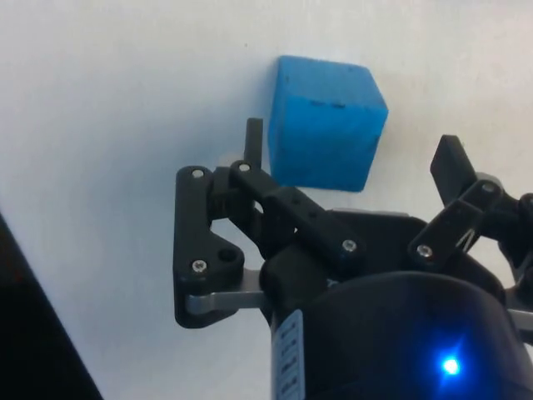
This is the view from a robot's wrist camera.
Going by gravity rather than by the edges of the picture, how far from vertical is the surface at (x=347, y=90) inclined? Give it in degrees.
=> 1°.
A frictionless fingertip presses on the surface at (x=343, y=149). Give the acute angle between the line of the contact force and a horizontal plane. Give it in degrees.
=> 90°.
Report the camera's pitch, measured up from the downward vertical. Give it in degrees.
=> 37°.
